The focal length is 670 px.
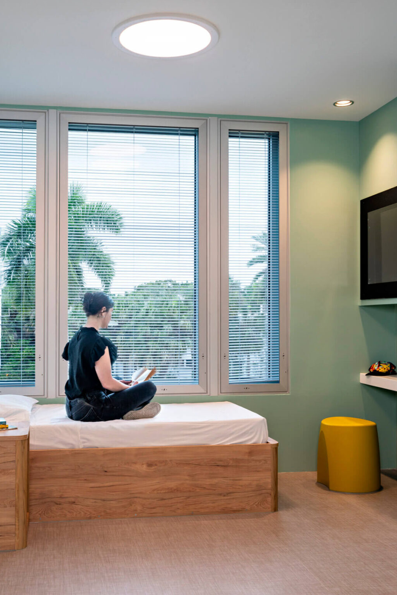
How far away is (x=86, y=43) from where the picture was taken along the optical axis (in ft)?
12.5

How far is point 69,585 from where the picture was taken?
9.92 feet

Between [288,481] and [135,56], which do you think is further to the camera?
[288,481]

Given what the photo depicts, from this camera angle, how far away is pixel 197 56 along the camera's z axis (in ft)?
13.0

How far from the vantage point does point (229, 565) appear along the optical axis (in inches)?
127

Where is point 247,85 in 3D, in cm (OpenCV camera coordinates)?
(33, -141, 450)

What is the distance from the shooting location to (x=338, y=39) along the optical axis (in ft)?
12.2

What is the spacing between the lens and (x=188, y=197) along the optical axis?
5168 mm

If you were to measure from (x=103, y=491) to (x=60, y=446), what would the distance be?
0.36m

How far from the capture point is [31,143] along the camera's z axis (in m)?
5.01

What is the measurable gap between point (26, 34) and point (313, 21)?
155 cm

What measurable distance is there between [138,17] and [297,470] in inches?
134

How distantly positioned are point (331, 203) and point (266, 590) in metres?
3.18

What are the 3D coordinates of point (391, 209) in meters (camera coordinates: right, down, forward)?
(1.35, -0.61, 4.66)

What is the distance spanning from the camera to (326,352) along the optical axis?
523cm

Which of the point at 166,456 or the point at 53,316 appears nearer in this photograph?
the point at 166,456

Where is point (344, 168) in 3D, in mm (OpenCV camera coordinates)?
(1158, -1024, 5299)

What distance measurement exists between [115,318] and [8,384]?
2.93 ft

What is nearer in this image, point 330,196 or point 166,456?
point 166,456

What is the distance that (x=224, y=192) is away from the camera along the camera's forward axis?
515 cm

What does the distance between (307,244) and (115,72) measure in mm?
1954
